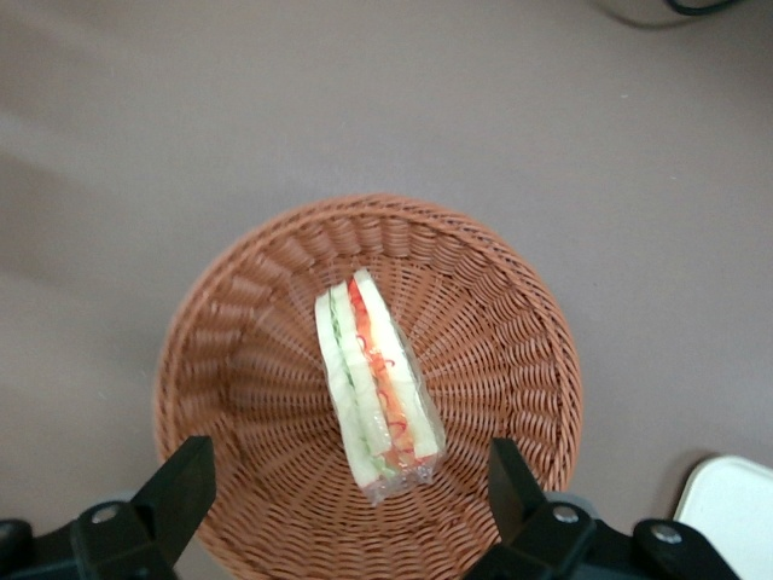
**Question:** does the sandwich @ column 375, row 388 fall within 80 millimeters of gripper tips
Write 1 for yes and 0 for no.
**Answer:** 0

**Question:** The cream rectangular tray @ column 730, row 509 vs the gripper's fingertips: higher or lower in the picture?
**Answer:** lower

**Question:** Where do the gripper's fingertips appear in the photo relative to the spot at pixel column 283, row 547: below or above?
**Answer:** above

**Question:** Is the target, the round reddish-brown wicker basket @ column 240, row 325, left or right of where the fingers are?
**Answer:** left

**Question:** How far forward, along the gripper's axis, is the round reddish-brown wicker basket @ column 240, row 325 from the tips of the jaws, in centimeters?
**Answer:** 19.2

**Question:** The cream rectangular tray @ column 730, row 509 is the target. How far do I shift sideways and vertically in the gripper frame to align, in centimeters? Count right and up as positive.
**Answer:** (29.5, -15.9)

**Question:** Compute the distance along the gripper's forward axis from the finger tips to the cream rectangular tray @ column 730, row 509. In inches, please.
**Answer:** 7.8

